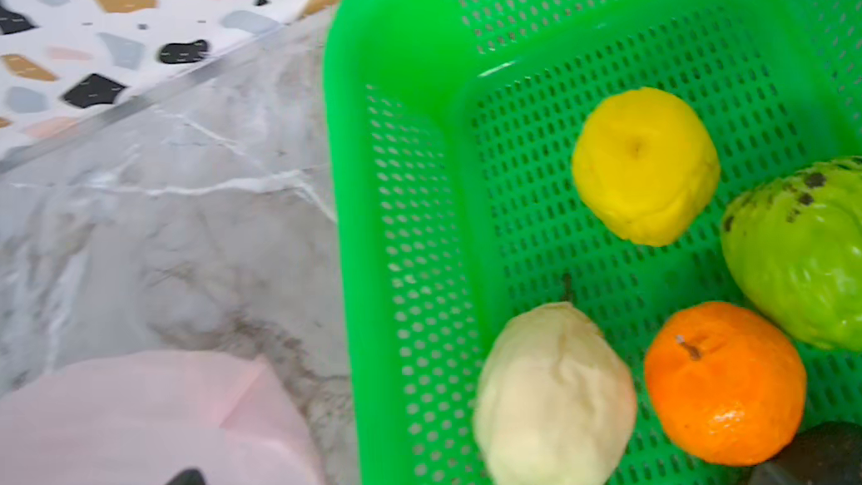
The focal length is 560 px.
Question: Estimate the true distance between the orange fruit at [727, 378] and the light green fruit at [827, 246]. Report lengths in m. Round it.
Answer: 0.06 m

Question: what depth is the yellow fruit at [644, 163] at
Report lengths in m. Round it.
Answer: 0.25 m

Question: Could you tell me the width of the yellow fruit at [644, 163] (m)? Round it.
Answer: 0.06 m

